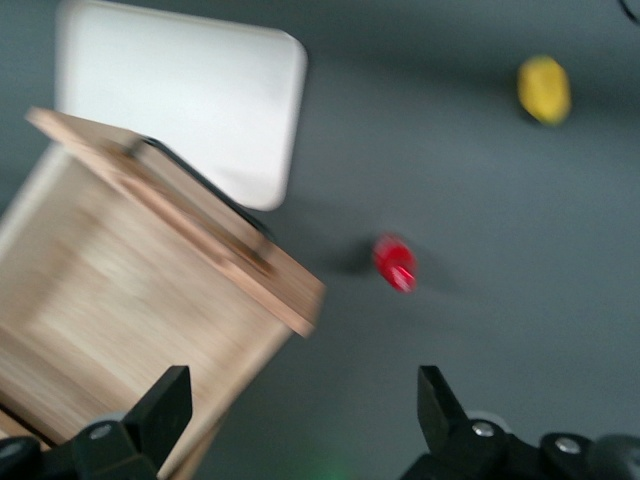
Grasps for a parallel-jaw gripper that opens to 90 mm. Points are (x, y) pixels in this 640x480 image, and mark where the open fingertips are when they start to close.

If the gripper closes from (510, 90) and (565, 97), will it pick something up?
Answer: Yes

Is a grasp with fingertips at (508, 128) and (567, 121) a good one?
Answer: No

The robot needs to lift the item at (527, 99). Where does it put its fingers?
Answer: [[509, 94], [567, 81]]

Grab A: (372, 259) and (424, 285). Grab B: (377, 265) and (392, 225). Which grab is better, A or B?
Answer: A

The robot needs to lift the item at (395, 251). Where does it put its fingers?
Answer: [[370, 262], [427, 277]]

